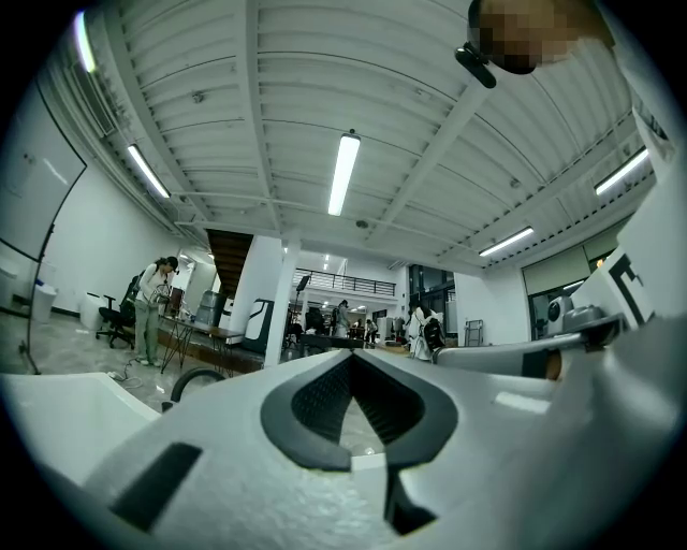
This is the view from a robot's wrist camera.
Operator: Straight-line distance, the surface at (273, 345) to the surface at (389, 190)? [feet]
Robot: As the crow flies, the surface at (273, 345) to the surface at (389, 190) is 9.7 feet.
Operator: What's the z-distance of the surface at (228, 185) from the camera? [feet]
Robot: The picture puts the surface at (228, 185) at a depth of 6.9 feet.
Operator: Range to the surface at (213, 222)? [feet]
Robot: The picture puts the surface at (213, 222) at a depth of 9.2 feet.
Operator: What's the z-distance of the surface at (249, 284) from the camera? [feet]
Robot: Measured from the camera, the surface at (249, 284) is 9.7 feet away.
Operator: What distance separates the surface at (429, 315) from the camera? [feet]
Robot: From the look of it, the surface at (429, 315) is 6.7 feet from the camera.
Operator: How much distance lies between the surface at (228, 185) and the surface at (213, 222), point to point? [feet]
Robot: The surface at (213, 222) lies at a distance from the surface at (228, 185) of about 4.0 feet.
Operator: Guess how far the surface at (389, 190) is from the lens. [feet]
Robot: The z-distance from the camera to the surface at (389, 190) is 6.9 feet.
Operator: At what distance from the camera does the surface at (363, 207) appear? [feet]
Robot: The surface at (363, 207) has a depth from the camera of 8.3 feet.
